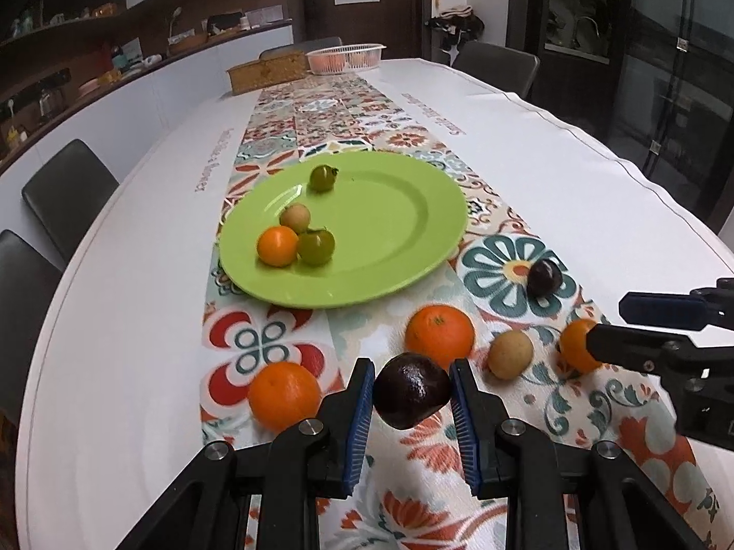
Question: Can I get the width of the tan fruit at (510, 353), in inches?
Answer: Roughly 1 in.

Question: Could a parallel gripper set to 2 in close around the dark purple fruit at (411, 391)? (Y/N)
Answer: Y

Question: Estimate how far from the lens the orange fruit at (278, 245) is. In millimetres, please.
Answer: The orange fruit at (278, 245) sits about 218 mm away.

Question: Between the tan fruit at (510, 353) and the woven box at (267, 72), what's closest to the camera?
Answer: The tan fruit is nearer.

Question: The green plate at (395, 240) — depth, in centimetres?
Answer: Estimated at 26 cm.

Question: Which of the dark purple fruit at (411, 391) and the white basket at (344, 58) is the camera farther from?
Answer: the white basket

